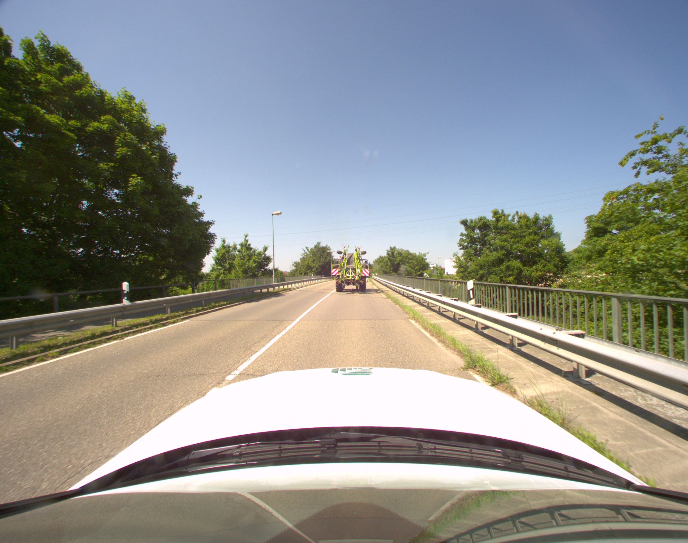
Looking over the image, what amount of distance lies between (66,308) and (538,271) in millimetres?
32272

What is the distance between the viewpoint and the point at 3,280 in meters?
8.28

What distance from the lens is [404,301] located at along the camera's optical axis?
12109mm

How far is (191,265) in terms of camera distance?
58.1 feet

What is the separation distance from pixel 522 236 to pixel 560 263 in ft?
22.5

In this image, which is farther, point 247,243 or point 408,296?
point 247,243

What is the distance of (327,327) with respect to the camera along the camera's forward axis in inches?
286

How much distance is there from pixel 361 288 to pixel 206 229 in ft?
35.6

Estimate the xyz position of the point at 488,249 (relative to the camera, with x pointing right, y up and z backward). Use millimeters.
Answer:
(17150, 2480, -31693)

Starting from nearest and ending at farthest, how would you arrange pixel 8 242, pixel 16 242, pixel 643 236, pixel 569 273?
pixel 643 236
pixel 8 242
pixel 16 242
pixel 569 273

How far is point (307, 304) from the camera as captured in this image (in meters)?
12.4

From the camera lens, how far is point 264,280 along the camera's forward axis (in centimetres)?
2941

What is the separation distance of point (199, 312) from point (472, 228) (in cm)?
3287

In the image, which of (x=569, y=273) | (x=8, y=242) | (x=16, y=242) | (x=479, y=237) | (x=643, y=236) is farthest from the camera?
(x=479, y=237)

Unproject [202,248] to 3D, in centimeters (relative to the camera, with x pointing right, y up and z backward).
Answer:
(-884, 126, -1552)

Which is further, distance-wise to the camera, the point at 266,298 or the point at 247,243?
the point at 247,243

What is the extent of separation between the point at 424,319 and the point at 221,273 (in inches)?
1126

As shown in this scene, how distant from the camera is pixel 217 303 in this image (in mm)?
12693

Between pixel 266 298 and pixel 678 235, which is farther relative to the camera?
pixel 266 298

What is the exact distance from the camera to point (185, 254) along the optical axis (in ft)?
49.6

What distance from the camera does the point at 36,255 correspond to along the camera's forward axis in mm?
9705

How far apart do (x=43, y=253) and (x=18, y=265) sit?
1.40 m

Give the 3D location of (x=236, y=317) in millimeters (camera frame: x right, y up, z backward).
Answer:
(-3932, -1656, -9023)
